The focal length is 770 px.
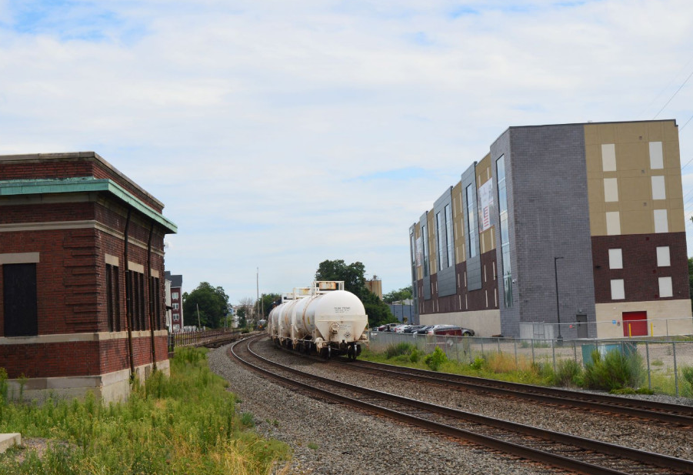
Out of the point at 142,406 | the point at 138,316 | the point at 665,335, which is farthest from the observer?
the point at 665,335

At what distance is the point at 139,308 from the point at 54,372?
6.33 m

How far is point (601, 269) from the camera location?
61224 millimetres

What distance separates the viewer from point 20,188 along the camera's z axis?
1743cm

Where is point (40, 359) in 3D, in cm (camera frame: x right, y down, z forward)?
(-703, 279, 1768)

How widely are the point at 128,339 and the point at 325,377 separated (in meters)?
8.88

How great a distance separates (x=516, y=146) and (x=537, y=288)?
38.1 feet

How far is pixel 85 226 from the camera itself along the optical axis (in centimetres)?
1795

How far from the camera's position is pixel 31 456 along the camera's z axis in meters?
10.2

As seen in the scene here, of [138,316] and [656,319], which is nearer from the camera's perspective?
[138,316]

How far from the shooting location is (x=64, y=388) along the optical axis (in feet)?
57.4

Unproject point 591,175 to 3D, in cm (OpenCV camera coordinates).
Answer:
(1993, -500, 6216)

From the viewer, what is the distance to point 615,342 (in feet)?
76.1

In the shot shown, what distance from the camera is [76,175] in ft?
60.6

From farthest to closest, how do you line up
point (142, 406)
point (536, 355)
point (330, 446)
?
point (536, 355) > point (142, 406) > point (330, 446)

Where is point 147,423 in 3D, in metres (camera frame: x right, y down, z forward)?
(-3.65, 3.41, 14.09)

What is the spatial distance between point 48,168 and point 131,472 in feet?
35.9

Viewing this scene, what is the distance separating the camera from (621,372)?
2110 cm

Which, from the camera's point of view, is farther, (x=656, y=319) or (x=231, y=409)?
(x=656, y=319)

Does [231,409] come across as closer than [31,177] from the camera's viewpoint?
Yes

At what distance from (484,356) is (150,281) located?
44.0 ft

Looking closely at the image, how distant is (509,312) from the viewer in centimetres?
6409

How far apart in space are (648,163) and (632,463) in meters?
56.2
